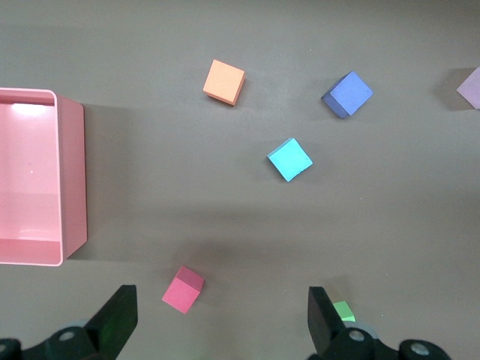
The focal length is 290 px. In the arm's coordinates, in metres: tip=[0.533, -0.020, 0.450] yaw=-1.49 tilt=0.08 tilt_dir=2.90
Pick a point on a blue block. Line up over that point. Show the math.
Blue block: at (289, 157)
Going straight down, the gripper lands at: (242, 177)
Offset right in the image ≈ 0.089 m
Offset up in the image ≈ 0.043 m
Image right, in the arm's axes = (cos(yaw), sin(yaw)) = (cos(-1.49), sin(-1.49)) = (0.081, -0.997)
Image up, in the arm's axes = (-sin(yaw), cos(yaw)) = (0.997, 0.081)
Move = offset right · image right + offset up · image up = 0.089 · (0.081, -0.997) + 0.043 · (0.997, 0.081) = (0.050, -0.085) m
New position = tip + move = (0.533, -0.020) + (0.050, -0.085) = (0.583, -0.105) m
Length of the move = √(0.050² + (-0.085)²) = 0.099 m
Lined up already (within 0.02 m)? 0.099 ≥ 0.02, so no
